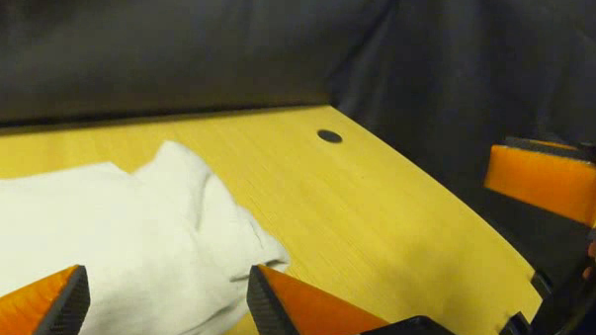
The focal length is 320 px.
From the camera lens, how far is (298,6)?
0.518 meters

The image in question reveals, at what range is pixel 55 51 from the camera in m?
0.300

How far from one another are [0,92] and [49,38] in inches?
4.71

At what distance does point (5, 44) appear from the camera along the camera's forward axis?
0.240 metres

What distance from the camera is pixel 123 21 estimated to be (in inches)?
13.29

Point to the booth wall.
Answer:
(95, 43)

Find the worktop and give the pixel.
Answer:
(391, 220)

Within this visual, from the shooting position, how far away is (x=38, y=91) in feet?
1.044

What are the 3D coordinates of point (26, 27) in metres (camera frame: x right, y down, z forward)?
(-0.321, -0.202, 0.246)

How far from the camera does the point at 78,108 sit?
38.5 cm

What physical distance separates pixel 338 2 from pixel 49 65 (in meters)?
0.557

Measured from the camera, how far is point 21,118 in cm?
32.7

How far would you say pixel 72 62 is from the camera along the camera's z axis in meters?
0.328

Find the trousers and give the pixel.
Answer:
(106,250)

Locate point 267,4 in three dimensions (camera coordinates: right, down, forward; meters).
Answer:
(-0.030, -0.310, 0.474)
